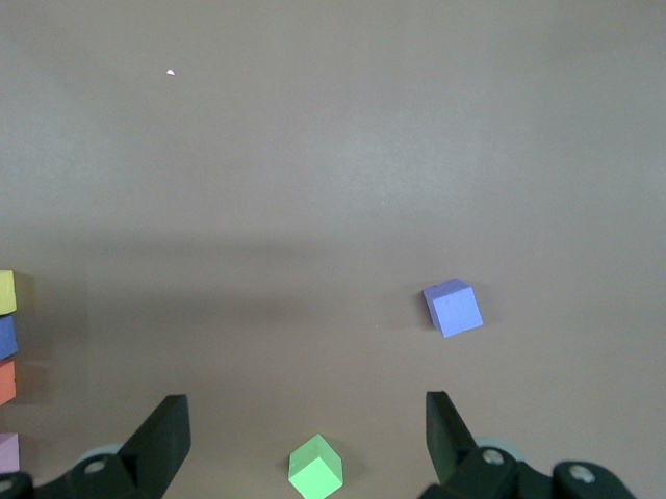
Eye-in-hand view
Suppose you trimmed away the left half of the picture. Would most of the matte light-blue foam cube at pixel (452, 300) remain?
Yes

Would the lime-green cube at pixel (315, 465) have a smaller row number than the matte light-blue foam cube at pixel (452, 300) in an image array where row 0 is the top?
No

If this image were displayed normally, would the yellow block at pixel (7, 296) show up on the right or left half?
Left

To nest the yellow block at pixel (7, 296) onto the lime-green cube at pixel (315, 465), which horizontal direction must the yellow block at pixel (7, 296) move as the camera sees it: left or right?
Right

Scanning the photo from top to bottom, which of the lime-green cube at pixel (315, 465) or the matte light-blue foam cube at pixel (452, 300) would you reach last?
The lime-green cube

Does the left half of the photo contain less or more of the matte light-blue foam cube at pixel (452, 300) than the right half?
Less

